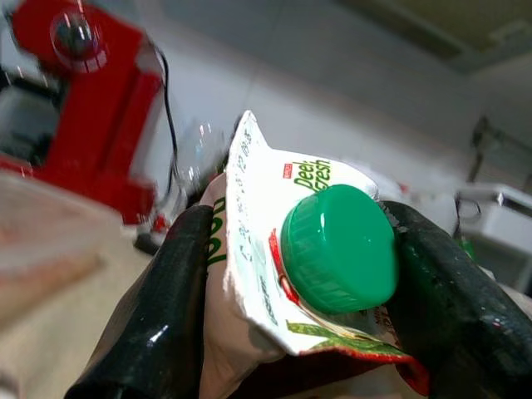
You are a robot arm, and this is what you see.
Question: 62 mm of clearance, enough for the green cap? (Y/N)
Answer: Y.

